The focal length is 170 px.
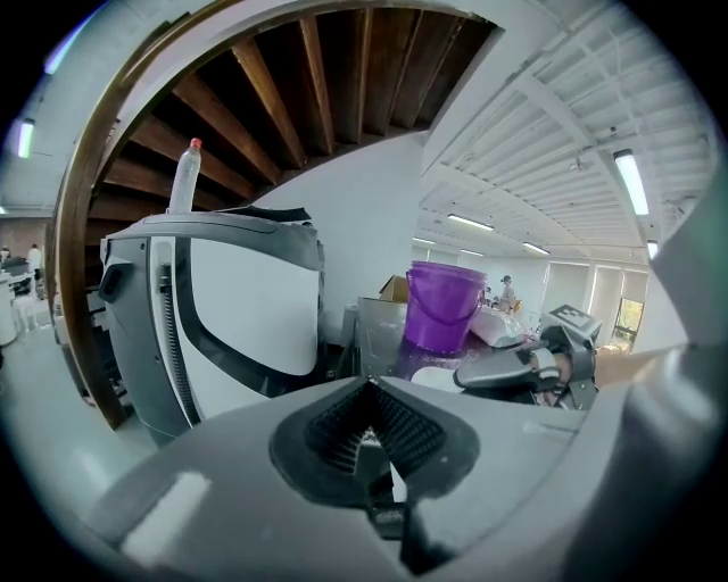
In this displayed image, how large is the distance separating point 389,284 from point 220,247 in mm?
1003

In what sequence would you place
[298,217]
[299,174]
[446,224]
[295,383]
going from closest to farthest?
1. [295,383]
2. [298,217]
3. [299,174]
4. [446,224]

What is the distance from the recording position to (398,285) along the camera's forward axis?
1.123 metres

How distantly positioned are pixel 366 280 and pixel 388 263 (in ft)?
0.843

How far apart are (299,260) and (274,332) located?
0.169 meters

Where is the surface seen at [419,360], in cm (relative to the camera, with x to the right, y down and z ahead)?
(8.8, 11.3, 26.8)

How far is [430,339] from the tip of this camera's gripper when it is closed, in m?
0.237

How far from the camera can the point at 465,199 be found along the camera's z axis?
2.725 metres

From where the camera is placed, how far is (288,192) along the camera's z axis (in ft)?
4.311

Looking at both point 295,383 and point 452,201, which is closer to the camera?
point 295,383

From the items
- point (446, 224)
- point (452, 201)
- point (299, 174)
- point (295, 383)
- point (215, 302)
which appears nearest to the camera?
point (215, 302)

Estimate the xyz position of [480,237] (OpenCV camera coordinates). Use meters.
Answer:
(3.116, -1.526, 4.059)

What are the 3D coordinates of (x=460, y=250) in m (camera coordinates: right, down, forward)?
(2.858, -1.288, 4.775)

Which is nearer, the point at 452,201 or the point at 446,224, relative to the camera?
the point at 452,201

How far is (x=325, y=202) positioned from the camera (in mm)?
1380

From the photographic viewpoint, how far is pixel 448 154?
1.699 metres

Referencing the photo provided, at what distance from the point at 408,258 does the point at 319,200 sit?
0.978m

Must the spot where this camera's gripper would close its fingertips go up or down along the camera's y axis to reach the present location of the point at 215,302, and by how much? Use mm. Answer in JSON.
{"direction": "up", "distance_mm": 33}

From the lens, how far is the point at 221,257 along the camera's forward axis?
0.266 metres

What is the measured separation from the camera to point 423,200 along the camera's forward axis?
3.184 meters

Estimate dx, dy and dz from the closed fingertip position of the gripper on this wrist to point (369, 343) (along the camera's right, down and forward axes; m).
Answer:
(-0.003, 0.040, 0.197)

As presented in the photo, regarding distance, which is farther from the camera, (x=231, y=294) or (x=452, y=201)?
(x=452, y=201)

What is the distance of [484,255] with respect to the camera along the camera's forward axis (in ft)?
15.360

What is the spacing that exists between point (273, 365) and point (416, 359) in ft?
1.024

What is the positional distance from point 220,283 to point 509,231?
519.7 cm

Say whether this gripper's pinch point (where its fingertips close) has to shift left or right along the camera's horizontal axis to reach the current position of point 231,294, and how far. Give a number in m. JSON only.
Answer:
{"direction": "left", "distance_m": 0.273}

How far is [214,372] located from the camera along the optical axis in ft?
0.913
